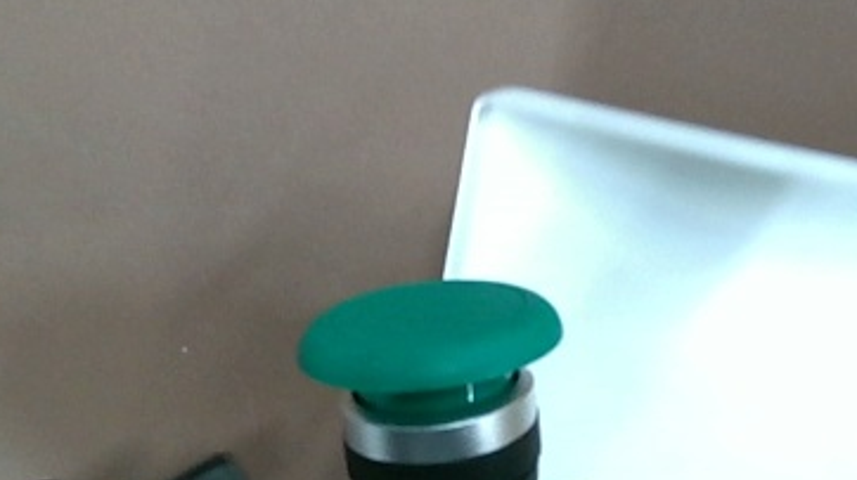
> The green-capped button width?
1) 0.9 cm 2) 3.7 cm 3) 1.8 cm 4) 0.5 cm
2)
